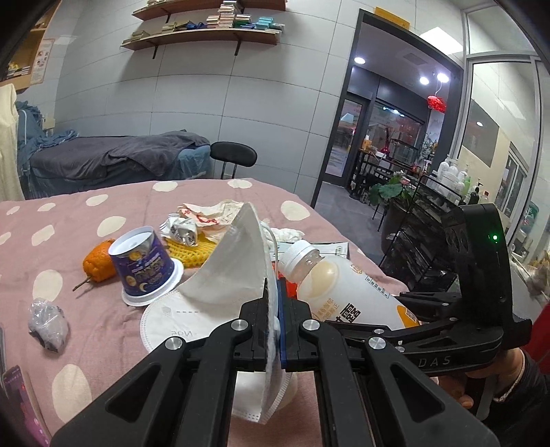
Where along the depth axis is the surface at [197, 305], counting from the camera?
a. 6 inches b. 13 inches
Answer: a. 6 inches
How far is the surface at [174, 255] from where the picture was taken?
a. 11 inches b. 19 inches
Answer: a. 11 inches
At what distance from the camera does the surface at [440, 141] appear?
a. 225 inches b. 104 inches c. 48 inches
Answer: c. 48 inches
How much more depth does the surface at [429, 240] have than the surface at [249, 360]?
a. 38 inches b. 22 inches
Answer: a. 38 inches
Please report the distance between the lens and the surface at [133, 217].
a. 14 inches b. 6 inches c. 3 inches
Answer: a. 14 inches
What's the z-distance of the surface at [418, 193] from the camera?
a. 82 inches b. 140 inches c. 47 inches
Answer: c. 47 inches
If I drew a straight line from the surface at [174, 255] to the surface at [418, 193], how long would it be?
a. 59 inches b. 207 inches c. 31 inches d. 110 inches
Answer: a. 59 inches
